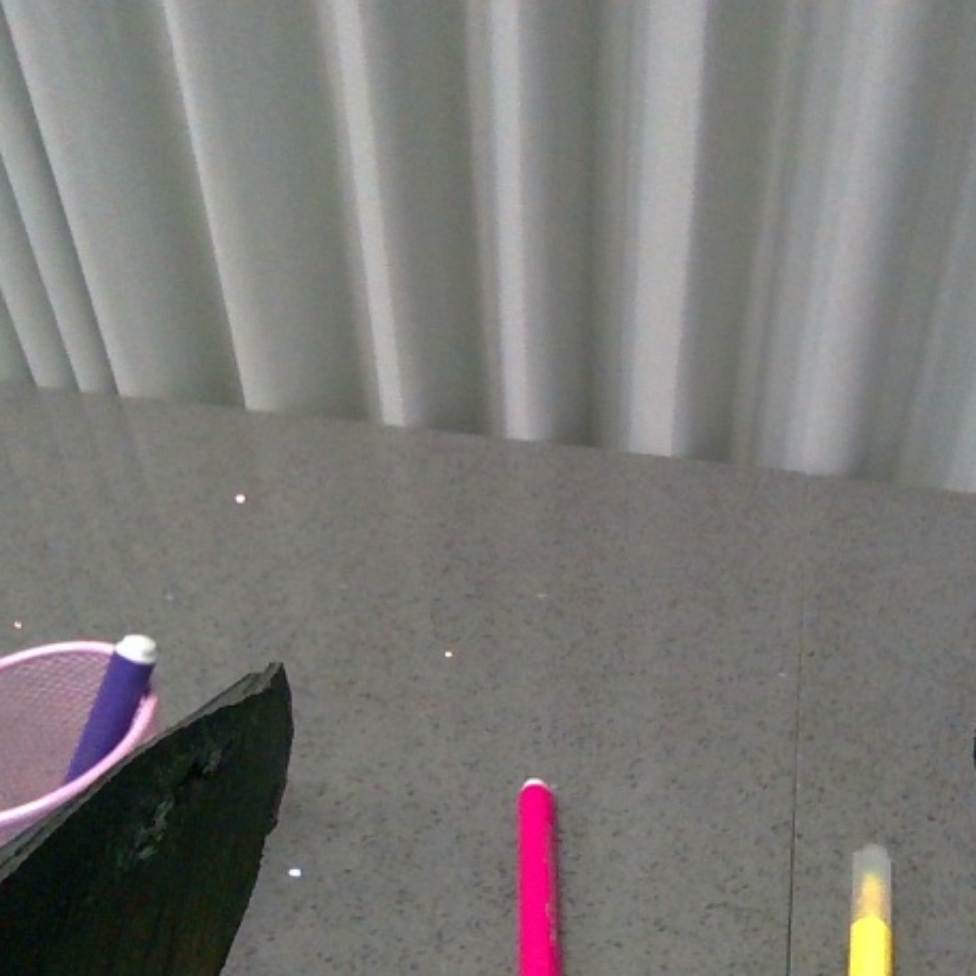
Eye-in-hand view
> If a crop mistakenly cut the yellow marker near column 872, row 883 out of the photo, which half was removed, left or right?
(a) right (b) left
a
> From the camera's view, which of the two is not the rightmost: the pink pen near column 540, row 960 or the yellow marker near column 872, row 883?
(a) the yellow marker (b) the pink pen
b
